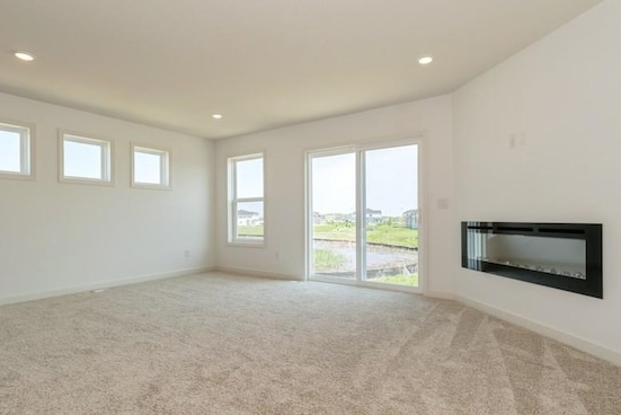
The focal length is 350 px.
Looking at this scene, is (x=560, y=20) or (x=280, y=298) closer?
(x=560, y=20)

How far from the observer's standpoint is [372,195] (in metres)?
5.01

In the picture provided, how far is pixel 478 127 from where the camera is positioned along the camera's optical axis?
3.78 meters

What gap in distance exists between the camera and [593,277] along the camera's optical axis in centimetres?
247

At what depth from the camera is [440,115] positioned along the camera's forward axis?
172 inches

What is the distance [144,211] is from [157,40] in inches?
137

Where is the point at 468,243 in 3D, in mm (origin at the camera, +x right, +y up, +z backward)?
(1754, -394, -3858)

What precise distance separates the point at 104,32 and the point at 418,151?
3627 millimetres

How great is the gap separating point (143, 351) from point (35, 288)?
9.12 feet

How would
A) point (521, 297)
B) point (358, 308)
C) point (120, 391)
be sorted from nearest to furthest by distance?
1. point (120, 391)
2. point (521, 297)
3. point (358, 308)

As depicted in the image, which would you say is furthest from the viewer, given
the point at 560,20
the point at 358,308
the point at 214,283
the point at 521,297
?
the point at 214,283

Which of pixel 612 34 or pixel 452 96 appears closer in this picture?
pixel 612 34

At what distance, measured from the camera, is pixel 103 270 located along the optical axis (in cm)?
511

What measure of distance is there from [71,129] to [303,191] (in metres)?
3.40

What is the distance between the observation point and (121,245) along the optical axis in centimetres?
533

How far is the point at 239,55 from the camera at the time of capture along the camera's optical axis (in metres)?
3.15

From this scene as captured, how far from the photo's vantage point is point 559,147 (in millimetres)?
2783

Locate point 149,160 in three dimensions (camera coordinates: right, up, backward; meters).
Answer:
(-2.74, 0.80, -5.87)

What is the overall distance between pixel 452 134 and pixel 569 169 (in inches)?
67.2

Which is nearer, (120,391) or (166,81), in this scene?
(120,391)

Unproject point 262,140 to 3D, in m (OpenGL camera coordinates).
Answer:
(-0.86, 1.19, -6.12)

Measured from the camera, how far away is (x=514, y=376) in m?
2.25

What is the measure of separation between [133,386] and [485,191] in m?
3.56
